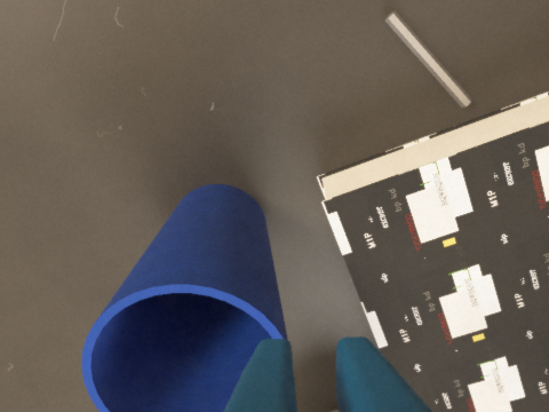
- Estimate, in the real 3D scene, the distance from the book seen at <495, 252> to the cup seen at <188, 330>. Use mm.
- I'd say 141 millimetres.
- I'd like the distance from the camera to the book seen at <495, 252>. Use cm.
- That's 25.1 centimetres.
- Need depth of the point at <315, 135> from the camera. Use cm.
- Approximately 26.4 centimetres.
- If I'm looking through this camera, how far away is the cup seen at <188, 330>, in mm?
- Somewhere near 243 millimetres.
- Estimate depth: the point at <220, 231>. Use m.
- About 0.212 metres.
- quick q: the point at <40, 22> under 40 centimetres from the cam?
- Yes.
